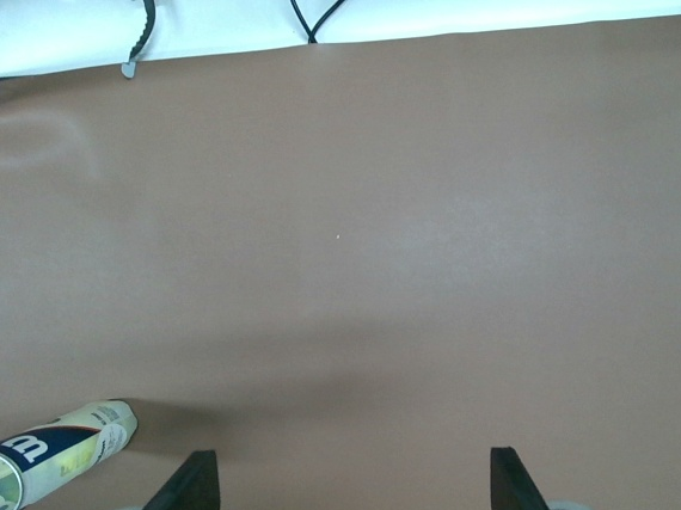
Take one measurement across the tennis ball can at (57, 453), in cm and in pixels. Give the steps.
True span ≈ 6.9 cm
Edge pixels: (40, 425), (73, 478)
Apparent span = √((73 - 40)² + (478 - 425)²) = 62 px
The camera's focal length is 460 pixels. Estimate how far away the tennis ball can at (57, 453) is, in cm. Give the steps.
Distance from the camera = focal length · true span / apparent span = 460 · 6.9 / 62 = 51.2 cm
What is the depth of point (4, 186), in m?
0.646
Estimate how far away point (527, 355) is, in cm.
62.8
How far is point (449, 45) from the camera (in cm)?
62.1
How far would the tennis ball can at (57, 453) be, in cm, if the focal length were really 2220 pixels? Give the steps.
Distance from the camera = focal length · true span / apparent span = 2220 · 6.9 / 62 = 247.1 cm
